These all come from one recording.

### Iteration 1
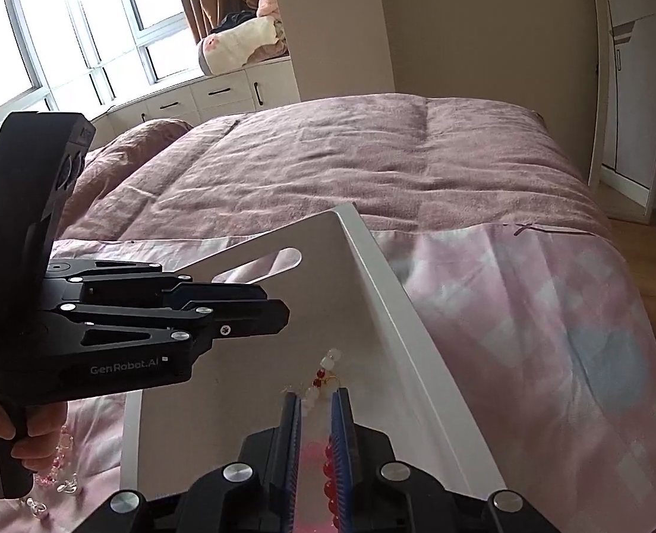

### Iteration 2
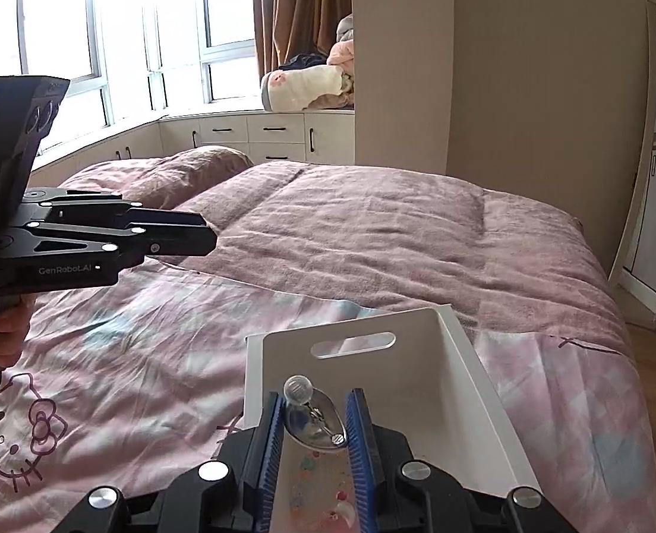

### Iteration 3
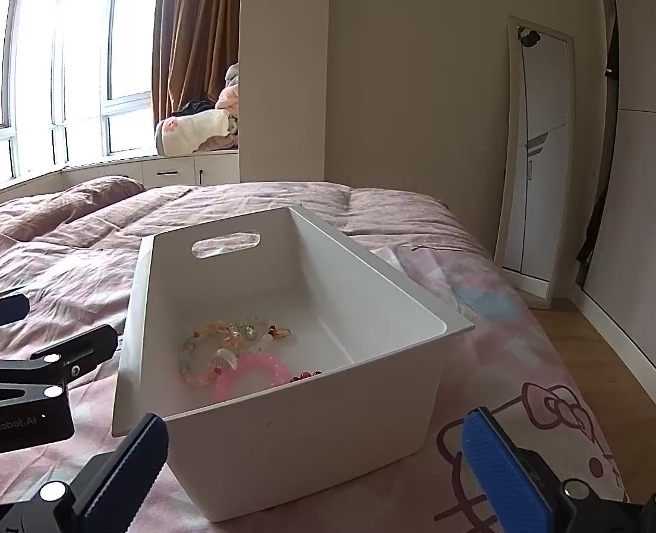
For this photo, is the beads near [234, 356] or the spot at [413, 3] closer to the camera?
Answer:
the beads near [234, 356]
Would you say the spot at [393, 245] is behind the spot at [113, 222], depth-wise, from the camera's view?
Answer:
no
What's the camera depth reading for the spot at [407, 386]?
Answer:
179 mm
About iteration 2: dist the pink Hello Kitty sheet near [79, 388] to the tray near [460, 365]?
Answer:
430 mm
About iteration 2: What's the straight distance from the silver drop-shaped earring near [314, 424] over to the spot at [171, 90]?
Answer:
3328 mm
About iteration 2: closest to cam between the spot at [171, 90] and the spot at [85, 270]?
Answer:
the spot at [85, 270]
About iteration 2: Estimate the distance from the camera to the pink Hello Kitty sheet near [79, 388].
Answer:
359 mm
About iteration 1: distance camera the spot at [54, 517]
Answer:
221 mm
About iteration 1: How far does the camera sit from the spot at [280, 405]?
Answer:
274 mm
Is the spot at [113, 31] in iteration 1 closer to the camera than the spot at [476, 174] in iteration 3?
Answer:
no
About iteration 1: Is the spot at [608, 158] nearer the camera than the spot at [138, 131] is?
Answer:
no
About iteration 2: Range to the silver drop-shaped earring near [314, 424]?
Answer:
117 mm
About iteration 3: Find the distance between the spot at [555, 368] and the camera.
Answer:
268 mm
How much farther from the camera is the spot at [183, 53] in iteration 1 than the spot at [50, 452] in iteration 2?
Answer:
1915 mm
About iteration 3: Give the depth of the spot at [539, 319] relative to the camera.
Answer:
1527 mm
